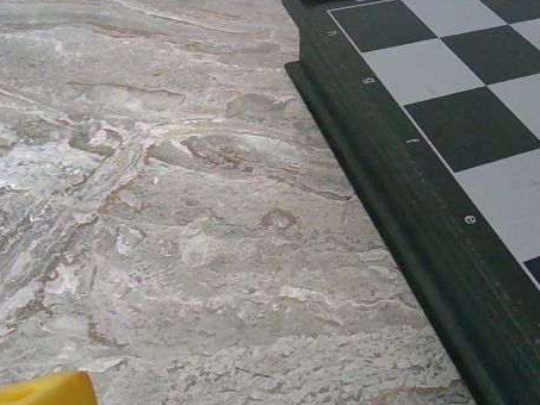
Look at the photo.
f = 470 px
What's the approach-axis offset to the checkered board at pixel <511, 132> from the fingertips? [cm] 10.5
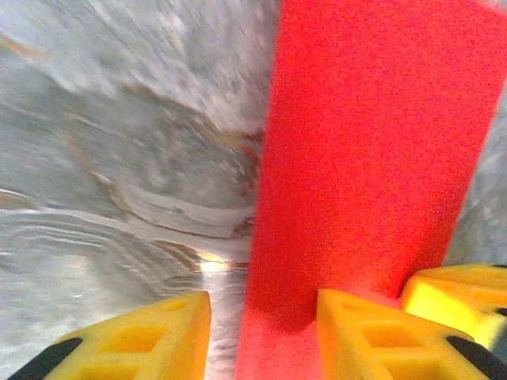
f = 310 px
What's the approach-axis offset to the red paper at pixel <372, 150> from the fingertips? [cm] 2.9
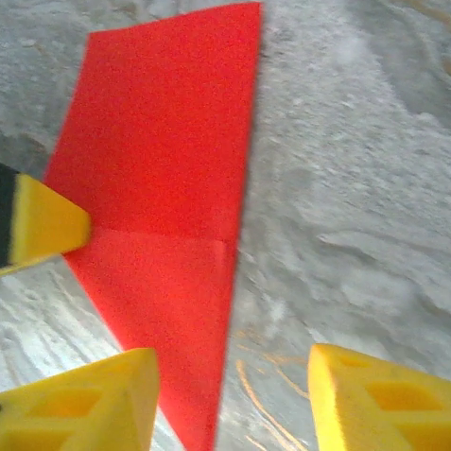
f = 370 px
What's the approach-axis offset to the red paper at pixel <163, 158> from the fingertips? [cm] 9.7
